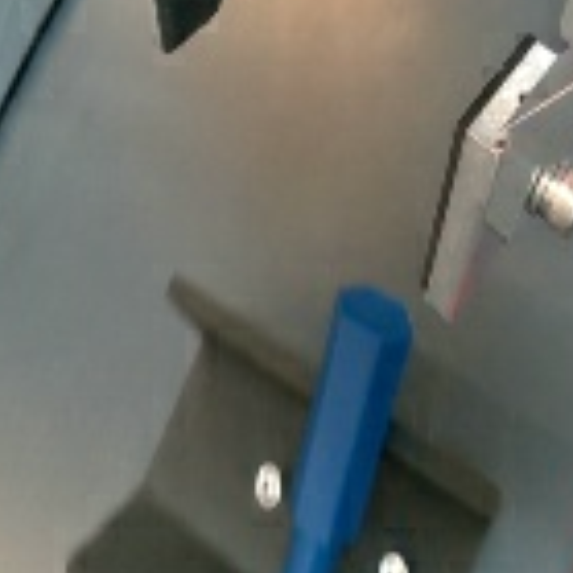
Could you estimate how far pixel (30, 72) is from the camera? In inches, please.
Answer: 12.9 in
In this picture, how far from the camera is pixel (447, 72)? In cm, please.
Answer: 27.8 cm
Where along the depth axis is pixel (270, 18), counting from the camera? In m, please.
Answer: 0.305 m
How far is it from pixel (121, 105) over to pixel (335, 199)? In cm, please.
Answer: 11.5 cm
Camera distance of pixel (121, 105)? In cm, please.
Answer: 31.1 cm
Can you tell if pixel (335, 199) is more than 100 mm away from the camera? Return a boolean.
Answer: True
